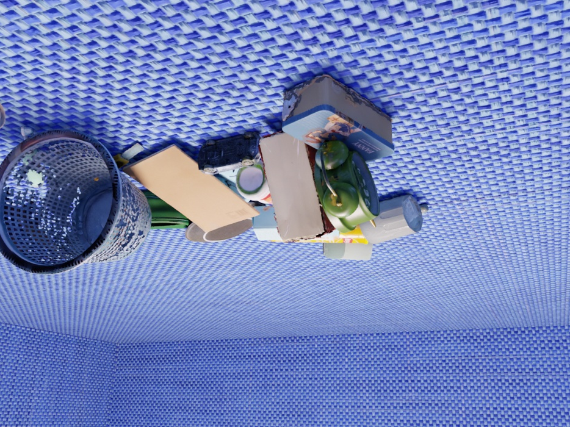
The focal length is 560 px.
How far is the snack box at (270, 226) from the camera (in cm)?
112.6
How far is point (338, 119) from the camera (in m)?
0.770
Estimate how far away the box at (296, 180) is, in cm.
85.0
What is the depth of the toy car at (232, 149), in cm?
90.2
